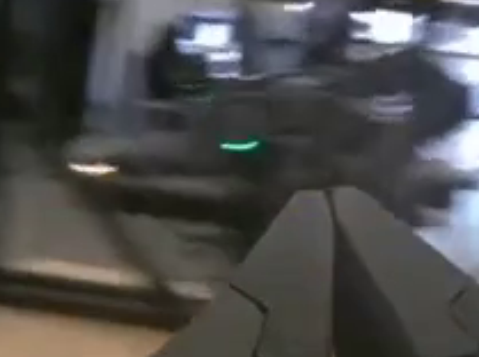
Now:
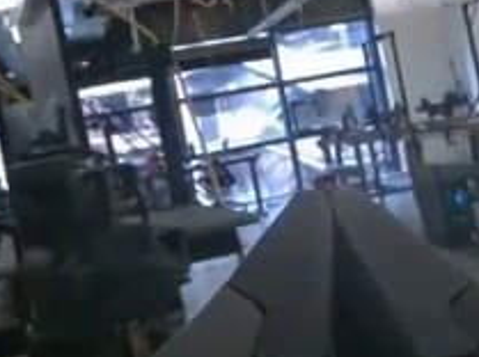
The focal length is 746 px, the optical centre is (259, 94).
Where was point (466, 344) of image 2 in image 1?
on the gripper
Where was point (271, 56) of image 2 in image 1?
out of view
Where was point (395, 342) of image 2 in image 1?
on the gripper
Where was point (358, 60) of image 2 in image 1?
out of view
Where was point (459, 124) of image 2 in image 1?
out of view
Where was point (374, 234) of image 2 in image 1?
on the gripper
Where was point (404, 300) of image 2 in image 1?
on the gripper
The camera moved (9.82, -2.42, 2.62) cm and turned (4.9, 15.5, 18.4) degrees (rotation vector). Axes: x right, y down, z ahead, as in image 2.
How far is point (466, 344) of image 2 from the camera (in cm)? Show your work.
Match in image 1: it moves with the camera, so can't triangulate
Estimated depth ≈ 6.3 cm
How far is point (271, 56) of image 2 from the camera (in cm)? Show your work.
Match in image 1: out of view, so can't triangulate
Estimated depth ≈ 545.6 cm
